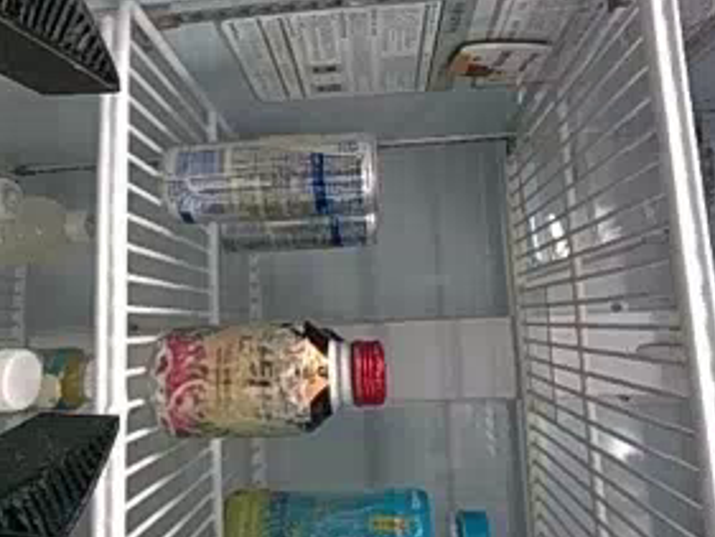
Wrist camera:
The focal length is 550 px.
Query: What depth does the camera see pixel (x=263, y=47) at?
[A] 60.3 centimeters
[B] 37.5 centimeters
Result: [B] 37.5 centimeters
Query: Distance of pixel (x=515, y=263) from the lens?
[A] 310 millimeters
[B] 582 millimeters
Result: [B] 582 millimeters
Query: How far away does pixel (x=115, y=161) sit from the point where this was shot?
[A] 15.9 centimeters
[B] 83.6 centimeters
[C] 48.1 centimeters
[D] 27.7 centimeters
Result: [D] 27.7 centimeters
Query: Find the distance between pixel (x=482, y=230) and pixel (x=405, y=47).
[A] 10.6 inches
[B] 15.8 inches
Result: [A] 10.6 inches
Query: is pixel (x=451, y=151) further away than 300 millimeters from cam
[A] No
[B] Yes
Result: [B] Yes
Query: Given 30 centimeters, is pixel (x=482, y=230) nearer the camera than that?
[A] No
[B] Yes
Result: [A] No
